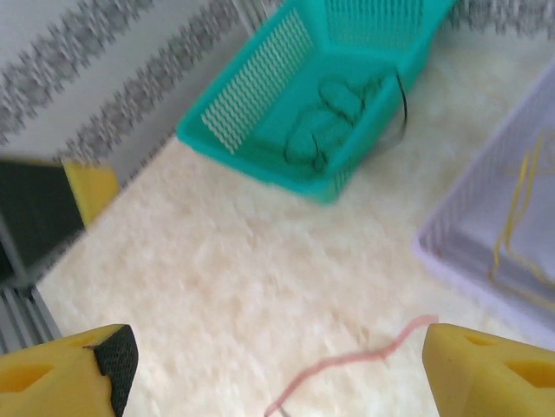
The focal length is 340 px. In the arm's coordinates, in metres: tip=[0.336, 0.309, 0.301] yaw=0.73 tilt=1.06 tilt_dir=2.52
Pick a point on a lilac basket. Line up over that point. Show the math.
Lilac basket: pixel (455, 241)
Where the gripper would land: (391, 403)
Gap right in the image ~ 0.096 m
Gap up in the image ~ 0.153 m
Image right, in the arm's axes = (cos(yaw), sin(yaw)) = (cos(0.73), sin(0.73)) = (0.745, 0.667)
Image up, in the arm's axes = (-sin(yaw), cos(yaw)) = (-0.667, 0.745)
Move = gap right * image right + gap up * image up = 0.096 * (0.745, 0.667) + 0.153 * (-0.667, 0.745) = (-0.031, 0.178) m
Target = tip + move = (0.336, 0.309) + (-0.031, 0.178) = (0.305, 0.487) m
Distance to move = sqrt((-0.031)**2 + 0.178**2) = 0.181 m
Lined up before moving (within 0.02 m)? 0.181 >= 0.02, so no
